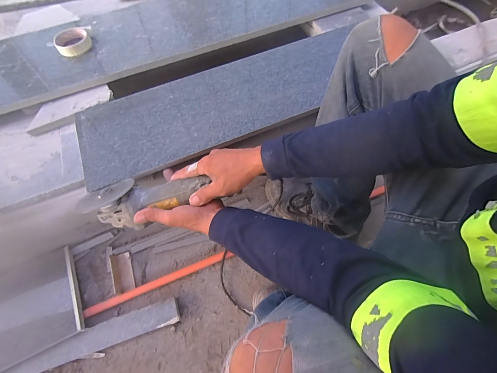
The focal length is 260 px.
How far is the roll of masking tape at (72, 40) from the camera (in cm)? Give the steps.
Opposite edges: (53, 42), (92, 42)
Real span: about 10.0 cm
Span in the image = 92 - 53 = 39 px
Depth = focal length * real span / span in the image = 260 * 10.0 / 39 = 66.7 cm
